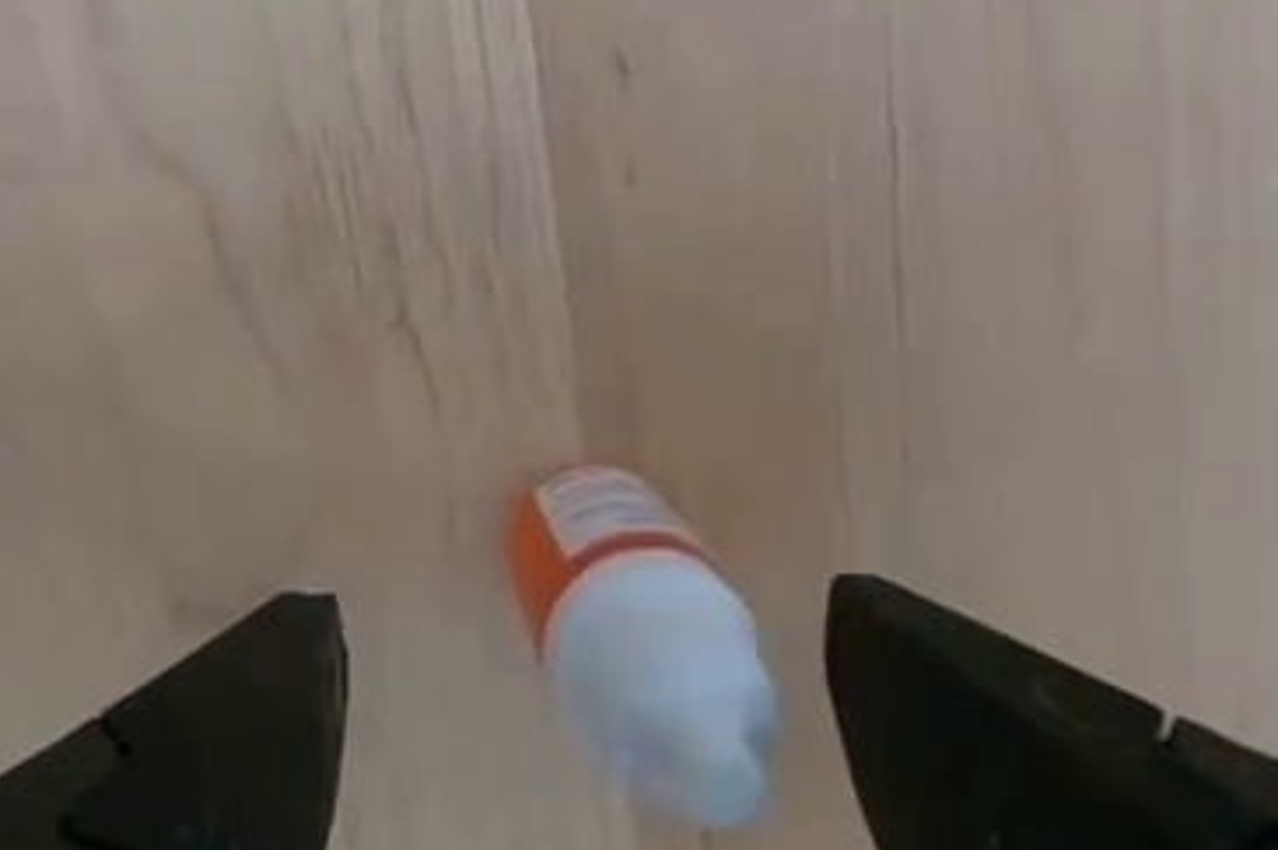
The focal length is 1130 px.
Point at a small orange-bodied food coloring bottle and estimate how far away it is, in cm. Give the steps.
Location: (635, 634)
Opposite edges: (562, 695), (745, 600)
Apparent size = √((745 − 562)² + (695 − 600)²) = 206 px
Real size ≈ 1.6 cm
Depth = focal length × real size / apparent size = 1130 × 1.6 / 206 = 8.8 cm
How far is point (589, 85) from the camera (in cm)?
10.5
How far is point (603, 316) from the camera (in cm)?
11.1
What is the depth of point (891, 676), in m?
0.092
